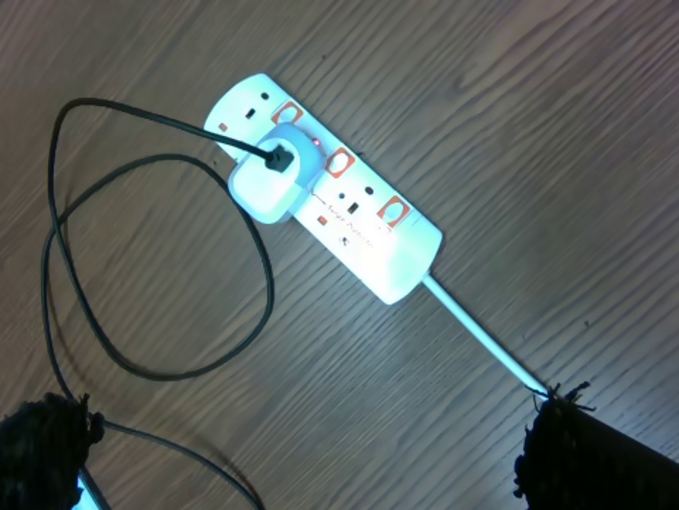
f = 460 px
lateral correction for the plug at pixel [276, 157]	left 2.5 centimeters
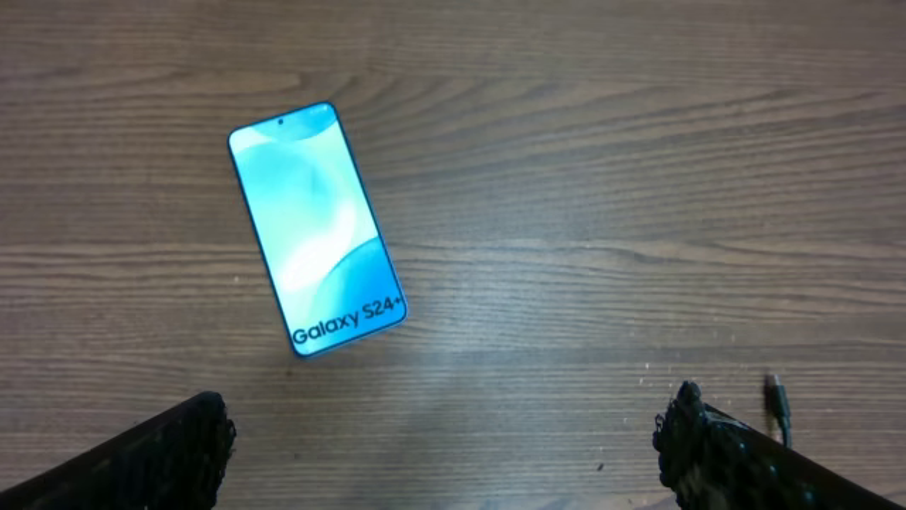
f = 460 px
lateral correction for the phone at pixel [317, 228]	left 8.6 centimeters
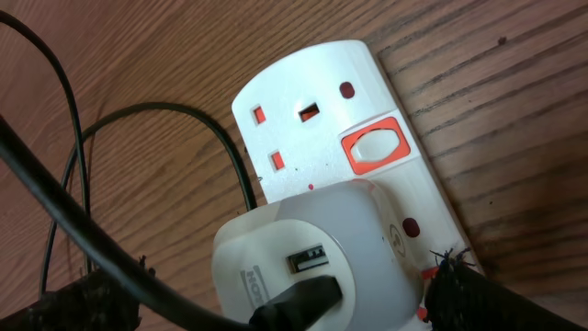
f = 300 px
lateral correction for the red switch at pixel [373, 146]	right 3.0 centimeters
